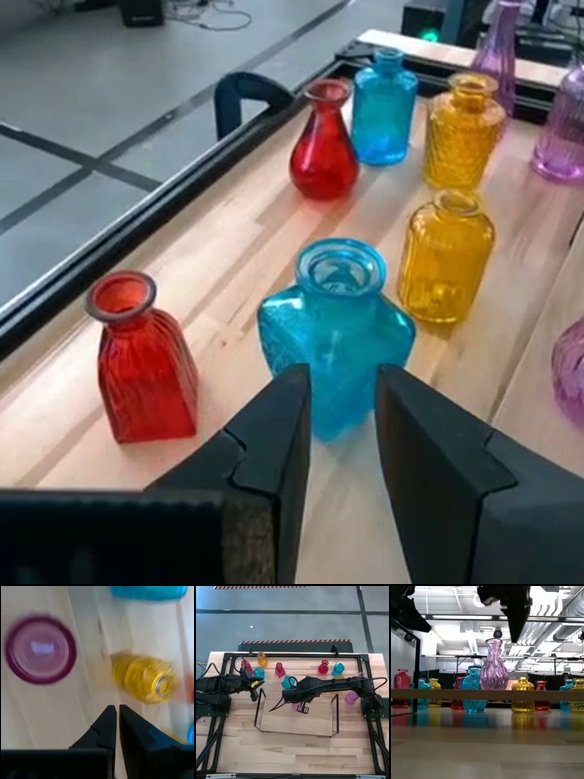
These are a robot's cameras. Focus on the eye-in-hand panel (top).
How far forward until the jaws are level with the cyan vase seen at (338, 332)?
149 millimeters

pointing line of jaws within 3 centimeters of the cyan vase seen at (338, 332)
No

